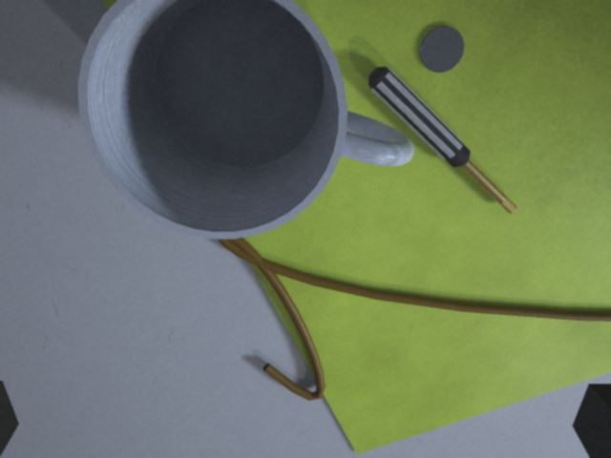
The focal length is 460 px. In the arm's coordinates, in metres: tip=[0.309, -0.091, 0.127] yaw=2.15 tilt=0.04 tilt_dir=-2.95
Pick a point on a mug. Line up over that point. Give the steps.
Mug: pixel (221, 113)
Going straight down, the gripper lands at: (295, 211)
Offset right in the picture ≈ -0.039 m
Offset up in the picture ≈ 0.021 m
Picture right, in the arm's axes = (cos(yaw), sin(yaw)) = (cos(2.15), sin(2.15)) = (-0.547, 0.837)
Picture up, in the arm's axes = (-sin(yaw), cos(yaw)) = (-0.837, -0.547)
Move = offset right * picture right + offset up * picture up = -0.039 * (-0.547, 0.837) + 0.021 * (-0.837, -0.547) = (0.004, -0.044) m
New position = tip + move = (0.309, -0.091) + (0.004, -0.044) = (0.313, -0.135) m
Length of the move = sqrt(0.004^2 + (-0.044)^2) = 0.044 m
Lined up before moving (within 0.02 m)? 0.044 >= 0.02, so no
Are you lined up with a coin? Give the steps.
Coin: pixel (442, 49)
Going straight down, the gripper lands at: (295, 211)
Offset right in the picture ≈ 0.076 m
Offset up in the picture ≈ 0.053 m
Picture right, in the arm's axes = (cos(yaw), sin(yaw)) = (cos(2.15), sin(2.15)) = (-0.547, 0.837)
Picture up, in the arm's axes = (-sin(yaw), cos(yaw)) = (-0.837, -0.547)
Move = offset right * picture right + offset up * picture up = 0.076 * (-0.547, 0.837) + 0.053 * (-0.837, -0.547) = (-0.086, 0.035) m
New position = tip + move = (0.309, -0.091) + (-0.086, 0.035) = (0.223, -0.056) m
Length of the move = sqrt((-0.086)^2 + 0.035^2) = 0.093 m
Lined up (within 0.02 m)? 0.093 >= 0.02, so no
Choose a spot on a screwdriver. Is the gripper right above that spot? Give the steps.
Screwdriver: pixel (431, 129)
Going straight down, the gripper lands at: (295, 211)
Offset right in the picture ≈ 0.071 m
Offset up in the picture ≈ 0.014 m
Picture right, in the arm's axes = (cos(yaw), sin(yaw)) = (cos(2.15), sin(2.15)) = (-0.547, 0.837)
Picture up, in the arm's axes = (-sin(yaw), cos(yaw)) = (-0.837, -0.547)
Move = offset right * picture right + offset up * picture up = 0.071 * (-0.547, 0.837) + 0.014 * (-0.837, -0.547) = (-0.051, 0.052) m
New position = tip + move = (0.309, -0.091) + (-0.051, 0.052) = (0.258, -0.039) m
Length of the move = sqrt((-0.051)^2 + 0.052^2) = 0.073 m
Lined up (within 0.02 m)? 0.073 >= 0.02, so no
